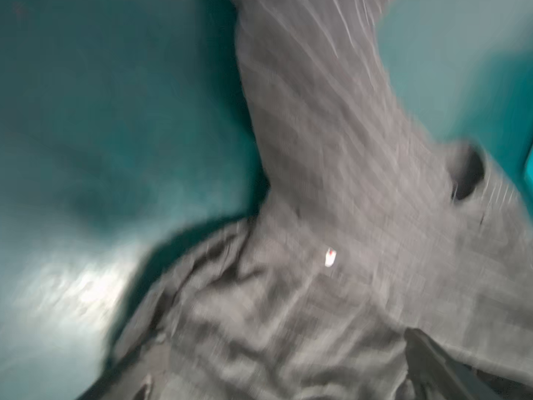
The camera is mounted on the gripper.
**Question:** distance from fingertips to the cloth at (318, 259)? Use cm. Just the number.
**Answer:** 8.8

